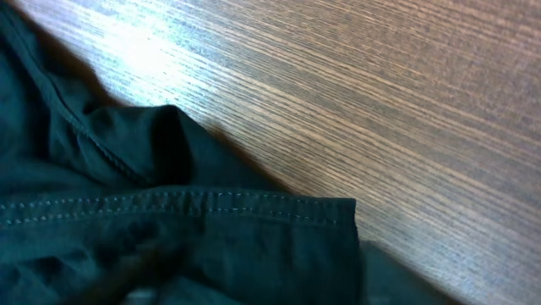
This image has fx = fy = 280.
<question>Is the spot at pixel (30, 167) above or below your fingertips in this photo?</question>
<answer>above</answer>
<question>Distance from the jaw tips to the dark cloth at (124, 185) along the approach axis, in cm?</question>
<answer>2.9</answer>
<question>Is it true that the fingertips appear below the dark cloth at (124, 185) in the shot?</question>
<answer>yes</answer>
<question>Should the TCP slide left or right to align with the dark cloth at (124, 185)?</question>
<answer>left</answer>
